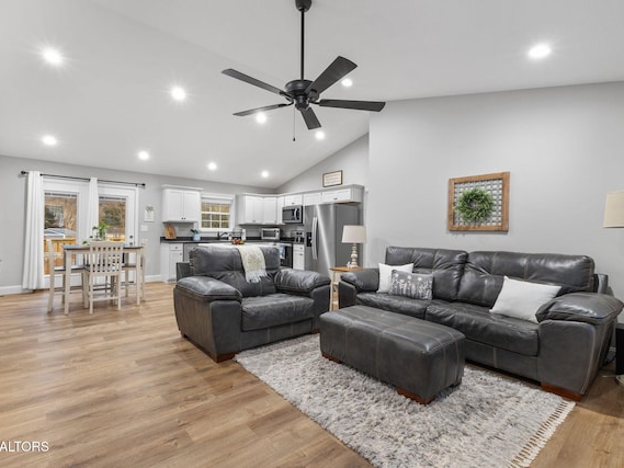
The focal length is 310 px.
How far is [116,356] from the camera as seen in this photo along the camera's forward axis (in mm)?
2687

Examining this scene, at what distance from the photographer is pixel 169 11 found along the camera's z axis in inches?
106

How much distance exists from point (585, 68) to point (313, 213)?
14.4 ft

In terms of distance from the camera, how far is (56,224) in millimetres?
5454

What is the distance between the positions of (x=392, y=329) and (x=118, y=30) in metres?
3.84

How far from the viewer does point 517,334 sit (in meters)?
2.38

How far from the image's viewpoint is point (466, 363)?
2.79 metres

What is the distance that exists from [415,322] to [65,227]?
6202mm

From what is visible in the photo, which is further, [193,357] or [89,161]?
[89,161]

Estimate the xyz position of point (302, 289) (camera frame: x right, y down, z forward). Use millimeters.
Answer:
(-111, 594, 3314)

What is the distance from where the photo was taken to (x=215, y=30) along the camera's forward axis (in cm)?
295

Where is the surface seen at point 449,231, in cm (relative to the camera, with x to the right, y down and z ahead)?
(171, -3, 400)

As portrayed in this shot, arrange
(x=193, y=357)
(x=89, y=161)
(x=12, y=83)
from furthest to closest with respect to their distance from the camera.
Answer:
(x=89, y=161), (x=12, y=83), (x=193, y=357)

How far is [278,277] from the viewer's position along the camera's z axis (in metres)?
3.55

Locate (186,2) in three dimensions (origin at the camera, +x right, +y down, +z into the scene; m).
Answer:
(-1.05, -1.93, 2.57)

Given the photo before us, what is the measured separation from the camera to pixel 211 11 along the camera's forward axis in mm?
2671

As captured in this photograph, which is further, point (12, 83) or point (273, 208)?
point (273, 208)

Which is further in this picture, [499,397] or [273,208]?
[273,208]

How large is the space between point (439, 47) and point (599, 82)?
1.63m

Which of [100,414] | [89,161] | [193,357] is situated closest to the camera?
[100,414]

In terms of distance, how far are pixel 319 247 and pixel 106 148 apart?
4158 mm

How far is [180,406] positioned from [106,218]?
528 cm

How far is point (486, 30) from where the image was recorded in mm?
2530
